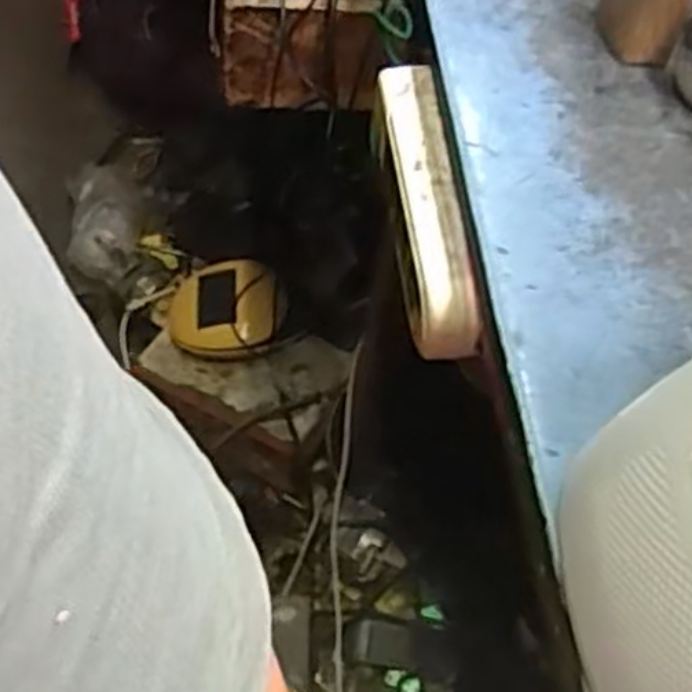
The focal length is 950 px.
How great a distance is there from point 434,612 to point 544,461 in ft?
2.618

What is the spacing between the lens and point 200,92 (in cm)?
150.5

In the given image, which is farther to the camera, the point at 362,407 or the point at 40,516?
the point at 362,407

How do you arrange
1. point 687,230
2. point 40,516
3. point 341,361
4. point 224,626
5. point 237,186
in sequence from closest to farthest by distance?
1. point 40,516
2. point 224,626
3. point 687,230
4. point 341,361
5. point 237,186

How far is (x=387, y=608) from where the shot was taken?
1.165 m

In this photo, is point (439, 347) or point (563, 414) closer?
point (563, 414)

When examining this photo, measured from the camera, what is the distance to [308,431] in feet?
3.777

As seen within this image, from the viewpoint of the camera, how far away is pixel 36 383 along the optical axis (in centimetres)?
17.6

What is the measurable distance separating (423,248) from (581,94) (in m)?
0.125

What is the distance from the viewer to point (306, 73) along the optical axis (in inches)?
27.67

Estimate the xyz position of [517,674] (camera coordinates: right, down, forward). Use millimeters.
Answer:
(190, 364, 1082)

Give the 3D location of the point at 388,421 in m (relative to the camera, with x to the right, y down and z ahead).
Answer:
(0.055, 0.097, 1.237)

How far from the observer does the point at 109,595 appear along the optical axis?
19.5 centimetres

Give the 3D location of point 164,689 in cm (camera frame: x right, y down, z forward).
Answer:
(-4.0, 7.6, 21.2)

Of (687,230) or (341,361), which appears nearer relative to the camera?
(687,230)

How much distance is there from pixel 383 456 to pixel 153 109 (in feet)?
2.341

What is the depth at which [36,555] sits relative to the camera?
0.176m

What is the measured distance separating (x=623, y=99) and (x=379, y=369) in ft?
2.519

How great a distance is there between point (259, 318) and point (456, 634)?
1.449 ft

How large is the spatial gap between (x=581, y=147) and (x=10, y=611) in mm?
395

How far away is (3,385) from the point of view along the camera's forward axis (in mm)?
168

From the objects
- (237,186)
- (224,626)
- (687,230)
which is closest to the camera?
(224,626)

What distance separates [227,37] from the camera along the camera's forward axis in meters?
0.685
